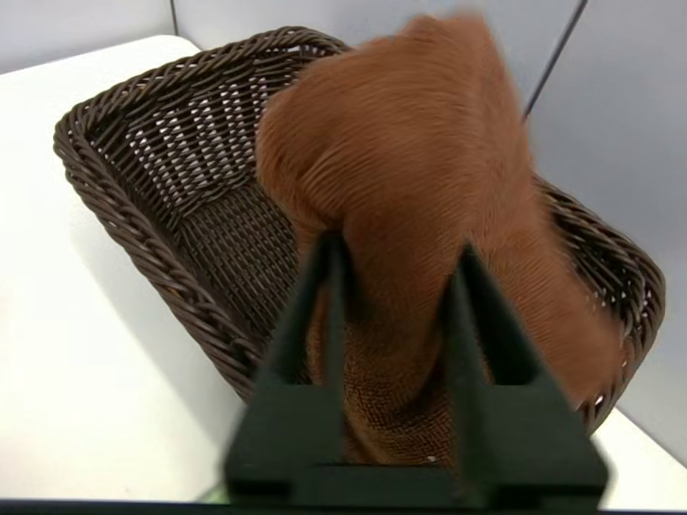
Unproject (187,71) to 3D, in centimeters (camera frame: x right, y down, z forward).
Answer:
(-9.7, -11.6, 28.8)

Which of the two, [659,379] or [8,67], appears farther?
[8,67]

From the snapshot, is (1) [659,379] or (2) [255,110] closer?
(1) [659,379]

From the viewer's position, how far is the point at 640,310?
21.4 cm

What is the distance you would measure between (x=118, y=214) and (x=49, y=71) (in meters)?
0.316

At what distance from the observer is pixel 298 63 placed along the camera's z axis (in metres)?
0.333

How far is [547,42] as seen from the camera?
0.752ft

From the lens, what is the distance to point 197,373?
0.278 meters

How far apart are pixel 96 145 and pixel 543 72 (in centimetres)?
24.5

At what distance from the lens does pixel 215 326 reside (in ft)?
0.625

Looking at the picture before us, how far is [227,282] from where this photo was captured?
0.306 m

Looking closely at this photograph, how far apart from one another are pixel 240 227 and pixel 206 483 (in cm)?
16.7

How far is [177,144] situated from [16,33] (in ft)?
0.834

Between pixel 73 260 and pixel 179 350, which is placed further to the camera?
pixel 73 260

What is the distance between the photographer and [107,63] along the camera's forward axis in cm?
45.6

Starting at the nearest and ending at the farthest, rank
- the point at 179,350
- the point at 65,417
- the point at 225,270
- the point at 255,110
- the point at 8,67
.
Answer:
the point at 65,417
the point at 179,350
the point at 225,270
the point at 255,110
the point at 8,67

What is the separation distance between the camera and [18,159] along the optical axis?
1.196 feet

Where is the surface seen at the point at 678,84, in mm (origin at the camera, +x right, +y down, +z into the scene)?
(143, -74, 196)

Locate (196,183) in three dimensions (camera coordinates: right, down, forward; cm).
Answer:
(-10.4, -5.3, 33.1)

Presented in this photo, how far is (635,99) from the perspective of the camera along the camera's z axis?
21.1 cm

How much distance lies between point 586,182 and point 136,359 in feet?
0.906

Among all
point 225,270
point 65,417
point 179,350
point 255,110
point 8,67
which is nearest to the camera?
point 65,417

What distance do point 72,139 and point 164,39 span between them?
308 mm
